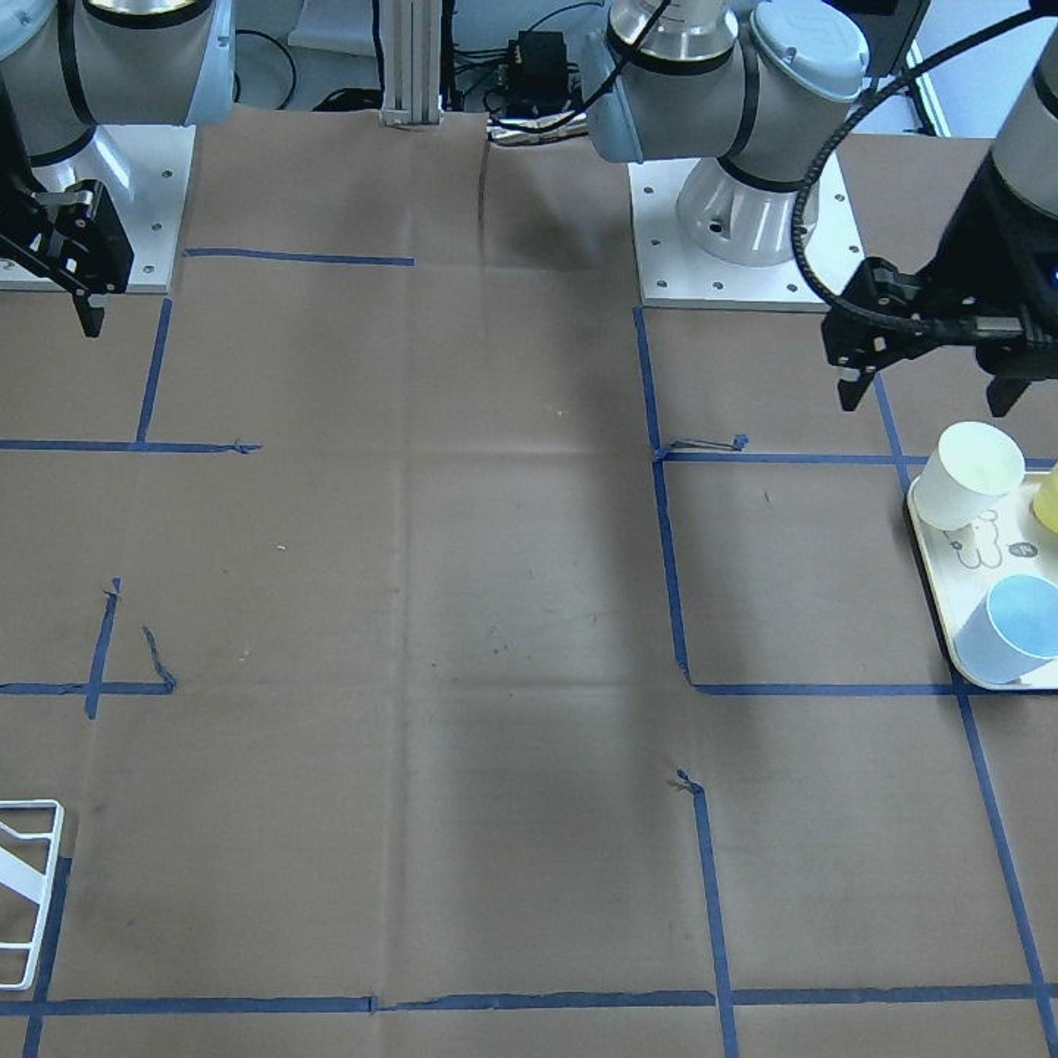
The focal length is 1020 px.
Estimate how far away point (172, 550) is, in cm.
90.9
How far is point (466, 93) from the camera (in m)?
2.23
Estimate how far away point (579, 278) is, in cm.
109.0
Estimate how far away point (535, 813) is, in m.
0.81
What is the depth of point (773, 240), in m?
1.08
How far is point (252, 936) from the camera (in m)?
0.75
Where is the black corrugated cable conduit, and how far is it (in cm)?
(844, 310), 55.6 cm
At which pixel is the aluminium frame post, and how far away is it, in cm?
(410, 30), 109.0 cm
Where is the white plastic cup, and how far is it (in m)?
(970, 466), 0.943 m
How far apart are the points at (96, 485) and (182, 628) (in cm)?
17.3
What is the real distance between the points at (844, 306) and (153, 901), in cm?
62.9
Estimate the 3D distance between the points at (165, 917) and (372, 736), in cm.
20.2
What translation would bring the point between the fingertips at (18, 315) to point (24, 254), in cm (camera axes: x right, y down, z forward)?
3.5, -1.7, -7.0
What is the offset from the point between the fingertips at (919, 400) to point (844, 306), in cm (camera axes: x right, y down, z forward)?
-6.8, -4.3, -6.3
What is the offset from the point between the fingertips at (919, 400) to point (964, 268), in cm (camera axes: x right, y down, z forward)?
-2.7, -5.0, -11.6
